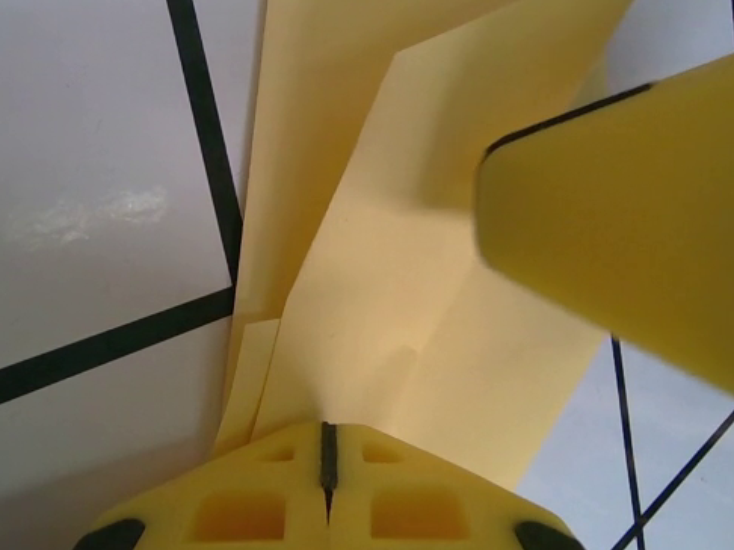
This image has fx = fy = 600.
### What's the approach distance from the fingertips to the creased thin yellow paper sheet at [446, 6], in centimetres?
About 5 centimetres

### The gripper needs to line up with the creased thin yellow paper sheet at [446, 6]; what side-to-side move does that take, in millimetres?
22 millimetres right

